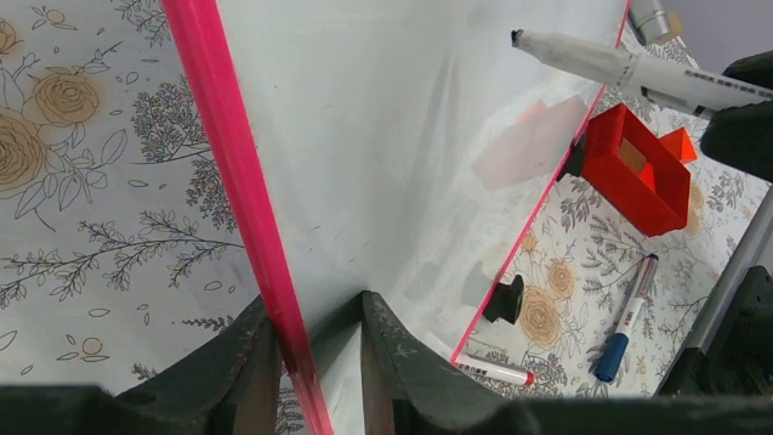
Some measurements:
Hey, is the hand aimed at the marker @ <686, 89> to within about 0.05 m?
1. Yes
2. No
2
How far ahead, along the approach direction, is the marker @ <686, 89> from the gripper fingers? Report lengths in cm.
2.2 cm.
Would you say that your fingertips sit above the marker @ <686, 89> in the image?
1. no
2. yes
1
